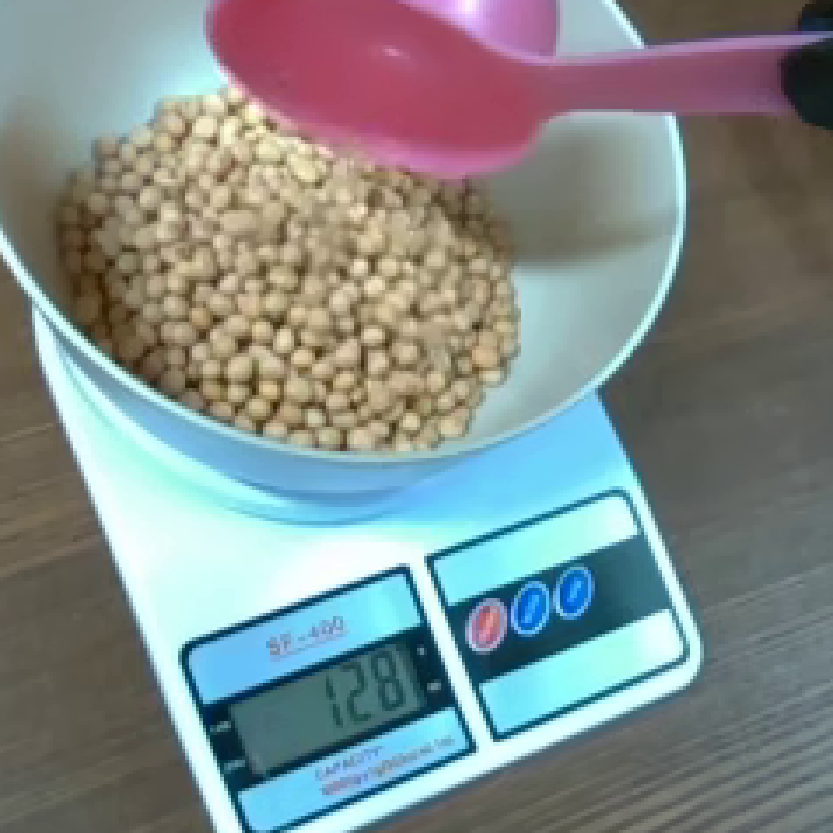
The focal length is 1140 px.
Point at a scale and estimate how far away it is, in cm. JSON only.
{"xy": [404, 635], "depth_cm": 31.6}
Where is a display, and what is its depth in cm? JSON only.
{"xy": [358, 691], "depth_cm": 31.3}
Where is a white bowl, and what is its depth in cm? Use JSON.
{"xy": [85, 36], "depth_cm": 28.1}
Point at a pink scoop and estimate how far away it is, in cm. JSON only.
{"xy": [390, 47], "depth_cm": 23.4}
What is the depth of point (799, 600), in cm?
36.9
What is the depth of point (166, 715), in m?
0.316
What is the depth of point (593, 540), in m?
0.336
